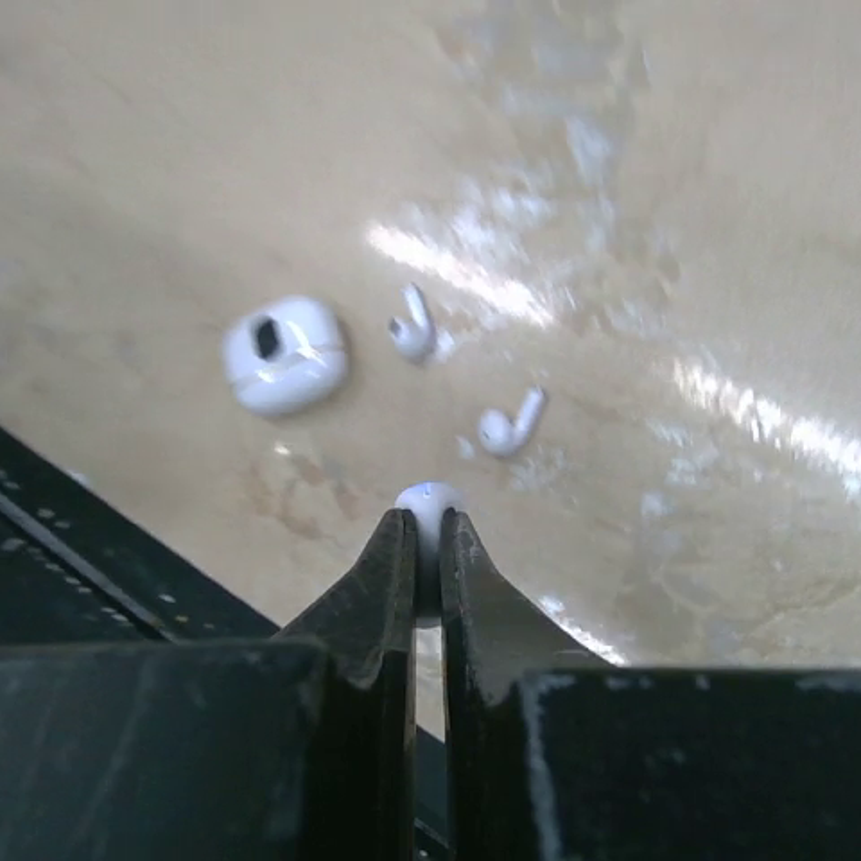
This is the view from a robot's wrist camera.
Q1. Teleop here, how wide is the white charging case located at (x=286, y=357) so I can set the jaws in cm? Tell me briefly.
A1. Best guess: 5.2 centimetres.

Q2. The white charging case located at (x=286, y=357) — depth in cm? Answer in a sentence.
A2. The white charging case located at (x=286, y=357) sits about 29.2 centimetres away.

